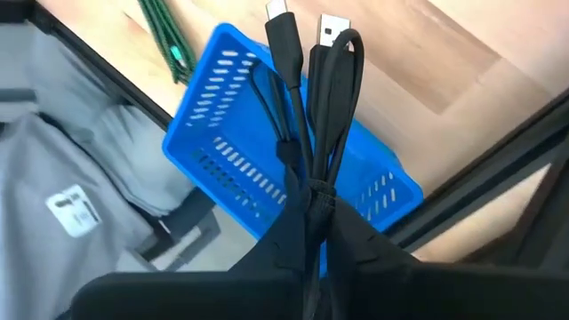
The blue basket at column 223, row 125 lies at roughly 25.9 centimetres from the camera.
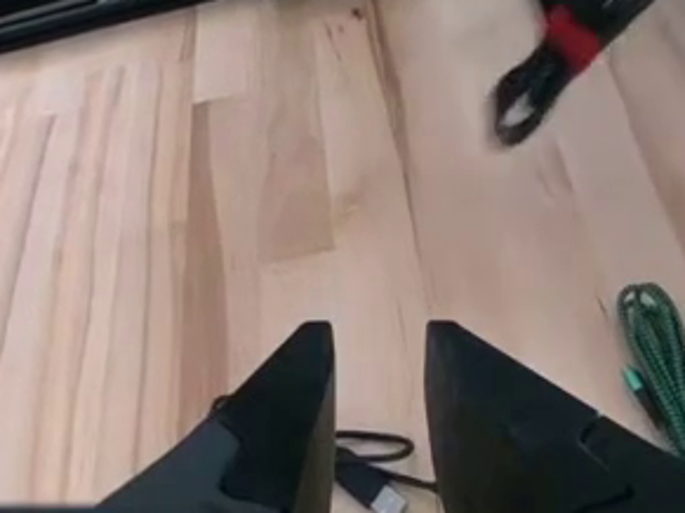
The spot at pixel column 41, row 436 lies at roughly 41.8 centimetres from the camera.
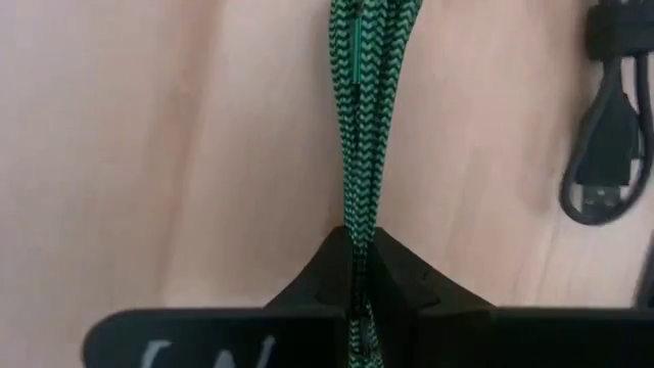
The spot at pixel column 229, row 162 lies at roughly 10.3 centimetres from the camera.
